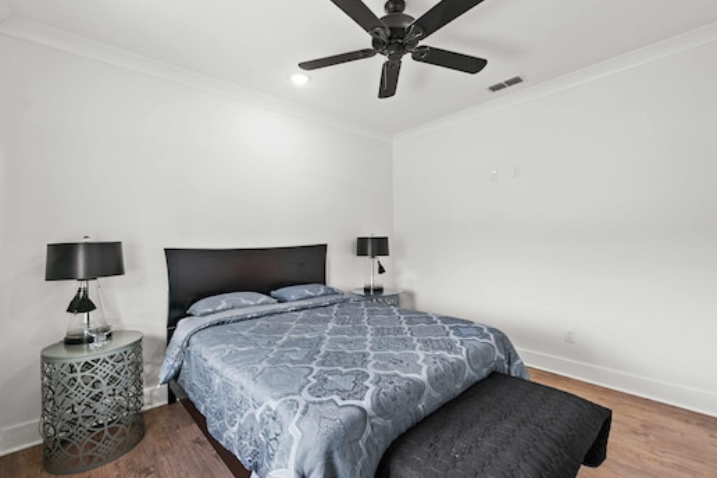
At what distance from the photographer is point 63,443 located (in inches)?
77.1

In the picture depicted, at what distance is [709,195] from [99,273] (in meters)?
3.96

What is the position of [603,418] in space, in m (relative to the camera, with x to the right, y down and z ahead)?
(1.12, 0.82, 1.65)

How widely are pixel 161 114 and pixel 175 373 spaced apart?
1.93 meters

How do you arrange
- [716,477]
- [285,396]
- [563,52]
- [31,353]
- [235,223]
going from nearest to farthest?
[285,396] < [716,477] < [31,353] < [563,52] < [235,223]

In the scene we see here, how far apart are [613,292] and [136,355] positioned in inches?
139

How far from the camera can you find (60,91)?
237 centimetres

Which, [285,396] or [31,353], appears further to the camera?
[31,353]

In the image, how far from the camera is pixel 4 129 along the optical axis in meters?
2.17

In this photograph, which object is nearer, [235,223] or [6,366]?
[6,366]

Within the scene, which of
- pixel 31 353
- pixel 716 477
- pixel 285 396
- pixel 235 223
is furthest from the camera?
pixel 235 223

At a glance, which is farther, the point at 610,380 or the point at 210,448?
the point at 610,380

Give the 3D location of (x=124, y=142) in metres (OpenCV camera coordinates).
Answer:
(-1.72, -0.71, 2.62)

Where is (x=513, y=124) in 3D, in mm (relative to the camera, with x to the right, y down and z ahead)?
(1512, -1119, 3520)

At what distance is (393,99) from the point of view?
3.53m

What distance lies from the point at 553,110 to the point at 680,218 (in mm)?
1317

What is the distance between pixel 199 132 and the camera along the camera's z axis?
2.99 m

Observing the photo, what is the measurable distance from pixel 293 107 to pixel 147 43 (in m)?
1.40

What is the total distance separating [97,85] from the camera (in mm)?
2518

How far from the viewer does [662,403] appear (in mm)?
2675

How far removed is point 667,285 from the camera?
106 inches

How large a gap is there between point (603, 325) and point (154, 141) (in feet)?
12.8

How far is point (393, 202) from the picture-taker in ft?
15.6
